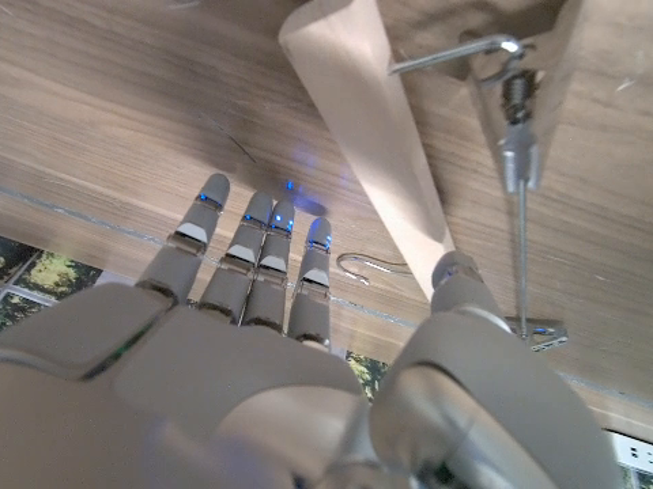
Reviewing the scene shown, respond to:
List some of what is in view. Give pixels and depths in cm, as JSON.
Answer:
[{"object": "stick", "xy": [365, 129], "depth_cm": 11.4}]

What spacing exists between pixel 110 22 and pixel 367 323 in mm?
362

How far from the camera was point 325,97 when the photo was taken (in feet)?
0.35

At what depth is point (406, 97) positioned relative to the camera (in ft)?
0.36

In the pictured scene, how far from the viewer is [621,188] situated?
13.6cm

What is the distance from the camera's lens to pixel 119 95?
0.501ft

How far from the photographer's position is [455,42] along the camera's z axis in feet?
0.34

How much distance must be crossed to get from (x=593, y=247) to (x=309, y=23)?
0.18 meters

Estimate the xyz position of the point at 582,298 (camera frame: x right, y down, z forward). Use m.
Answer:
(0.171, 0.034, 0.218)

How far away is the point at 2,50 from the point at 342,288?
0.925ft

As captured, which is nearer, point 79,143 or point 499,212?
point 499,212

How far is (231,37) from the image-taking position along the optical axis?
115mm

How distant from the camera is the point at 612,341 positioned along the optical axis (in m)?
0.27

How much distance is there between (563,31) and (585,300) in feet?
0.63

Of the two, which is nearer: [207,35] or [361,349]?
[207,35]

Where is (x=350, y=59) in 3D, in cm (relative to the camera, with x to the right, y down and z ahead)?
(0.7, -5.1, 9.3)

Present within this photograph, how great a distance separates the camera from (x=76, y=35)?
128 millimetres

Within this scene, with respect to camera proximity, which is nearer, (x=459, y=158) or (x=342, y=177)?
(x=459, y=158)
